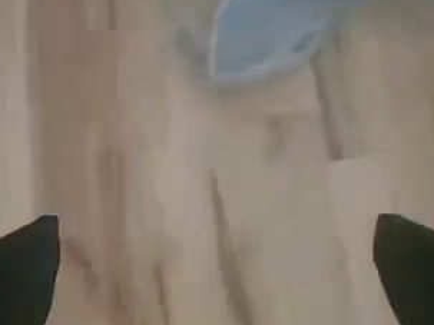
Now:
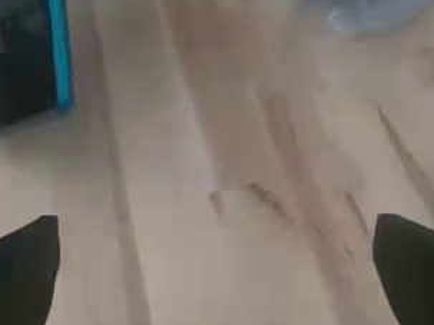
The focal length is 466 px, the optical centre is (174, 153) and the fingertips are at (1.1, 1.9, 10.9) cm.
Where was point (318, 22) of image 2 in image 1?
[181, 63]
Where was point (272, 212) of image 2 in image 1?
[80, 273]
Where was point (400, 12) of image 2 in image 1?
[267, 68]
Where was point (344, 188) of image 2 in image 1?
[155, 258]
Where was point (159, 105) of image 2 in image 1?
out of view
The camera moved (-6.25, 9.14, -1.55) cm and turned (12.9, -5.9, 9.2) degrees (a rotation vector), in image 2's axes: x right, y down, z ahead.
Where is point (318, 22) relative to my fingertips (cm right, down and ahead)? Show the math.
In image 1: (181, 63)
Lens distortion: small
Without the rotation = (181, 63) rotated by (-12.9, 5.9, -9.2) degrees = (223, 165)
Parallax in y = 165 − 22 = 143 px
Pixels from centre = 165 − 153 = 12 px
Depth = (focal length × move down − pixels from centre × move ahead) / parallax = (466 × 9.14 − 12 × (-1.55)) / 143 = (4259.24 − (-18.6)) / 143 = 4277.84 / 143 = 29.9 cm
Right of the camera = (x − centre x) × depth / focal length = (318 − 174) × 29.9 / 466 = 9.2 cm
Down from the camera = (y − centre y) × depth / focal length = (22 − 153) × 29.9 / 466 = -8.4 cm
From the fingertips = (right, down, depth) − fingertips = (9.2, -8.4, 29.9) − (1.1, 1.9, 10.9) = (8.1, -10.3, 19.0) cm
Between the fingers? no
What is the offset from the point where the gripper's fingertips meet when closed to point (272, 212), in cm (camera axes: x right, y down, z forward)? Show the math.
In image 1: (80, 273)
Lens distortion: small
Without the rotation = (80, 273) rotated by (-12.9, 5.9, -9.2) degrees = (153, 402)
Parallax in y = 402 − 212 = 190 px
Pixels from centre = 402 − 153 = 249 px
Depth = (focal length × move down − pixels from centre × move ahead) / parallax = (466 × 9.14 − 249 × (-1.55)) / 190 = (4259.24 − (-385.95)) / 190 = 4645.19 / 190 = 24.4 cm
Right of the camera = (x − centre x) × depth / focal length = (272 − 174) × 24.4 / 466 = 5.1 cm
Down from the camera = (y − centre y) × depth / focal length = (212 − 153) × 24.4 / 466 = 3.1 cm
From the fingertips = (right, down, depth) − fingertips = (5.1, 3.1, 24.4) − (1.1, 1.9, 10.9) = (4.0, 1.2, 13.5) cm
Between the fingers? no
